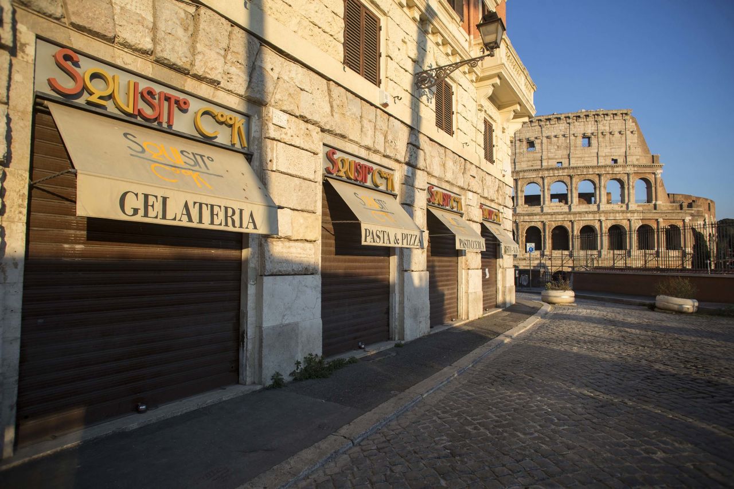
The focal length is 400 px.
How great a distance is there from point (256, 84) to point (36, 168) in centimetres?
273

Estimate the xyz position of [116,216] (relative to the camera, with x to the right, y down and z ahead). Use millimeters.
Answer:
(-2195, -241, 3471)

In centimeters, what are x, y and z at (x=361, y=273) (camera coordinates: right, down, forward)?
(-11, 56, 765)

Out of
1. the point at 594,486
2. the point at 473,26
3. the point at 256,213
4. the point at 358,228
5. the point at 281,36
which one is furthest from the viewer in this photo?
the point at 473,26

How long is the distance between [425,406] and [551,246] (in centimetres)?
4365

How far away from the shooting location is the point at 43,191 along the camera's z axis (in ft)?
11.9

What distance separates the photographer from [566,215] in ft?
140

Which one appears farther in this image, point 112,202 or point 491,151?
point 491,151

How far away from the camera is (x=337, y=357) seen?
679cm

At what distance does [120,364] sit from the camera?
4.10 meters

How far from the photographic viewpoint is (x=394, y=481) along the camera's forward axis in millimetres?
3182

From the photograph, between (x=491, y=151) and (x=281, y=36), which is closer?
(x=281, y=36)

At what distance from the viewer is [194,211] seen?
409 cm

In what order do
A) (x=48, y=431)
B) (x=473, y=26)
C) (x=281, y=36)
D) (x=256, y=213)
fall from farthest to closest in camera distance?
(x=473, y=26)
(x=281, y=36)
(x=256, y=213)
(x=48, y=431)

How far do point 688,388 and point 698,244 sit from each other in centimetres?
1896

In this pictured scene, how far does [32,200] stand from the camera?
141 inches

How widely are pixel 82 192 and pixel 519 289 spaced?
30961mm

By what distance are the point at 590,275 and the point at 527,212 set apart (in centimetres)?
2068

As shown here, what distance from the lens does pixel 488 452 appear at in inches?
143

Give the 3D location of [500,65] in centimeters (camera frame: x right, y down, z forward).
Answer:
(417, -557, 1235)

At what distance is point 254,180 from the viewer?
5.15 m

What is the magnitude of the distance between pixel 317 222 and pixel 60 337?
348 centimetres

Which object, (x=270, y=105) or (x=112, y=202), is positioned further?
(x=270, y=105)
